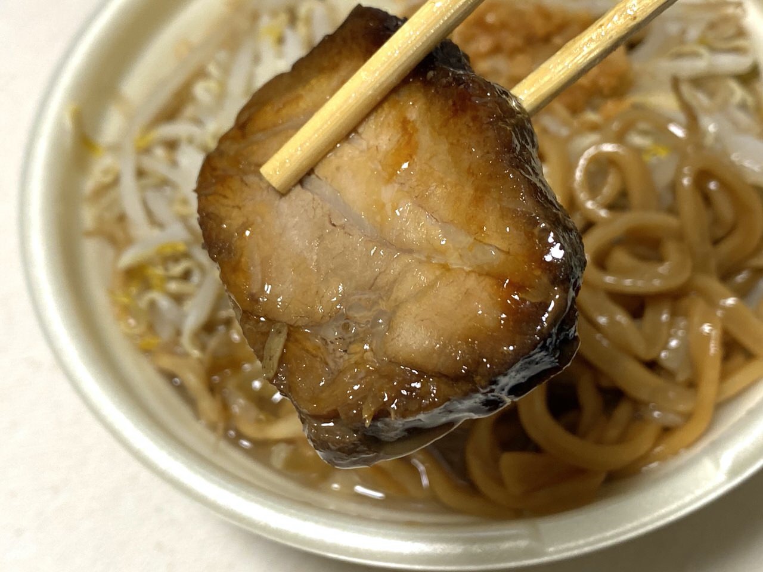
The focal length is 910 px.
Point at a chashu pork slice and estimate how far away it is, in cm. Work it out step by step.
Location: (395, 251)
Edge pixels: (330, 37), (444, 426)
Size in the image = √((444 - 330)² + (426 - 37)²) = 405 px
Actual size ≈ 6.8 cm
Distance from the camera = focal length × actual size / size in the image = 910 × 6.8 / 405 = 15.3 cm
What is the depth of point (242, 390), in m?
0.226
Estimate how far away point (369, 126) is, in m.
0.159
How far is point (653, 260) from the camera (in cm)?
22.1
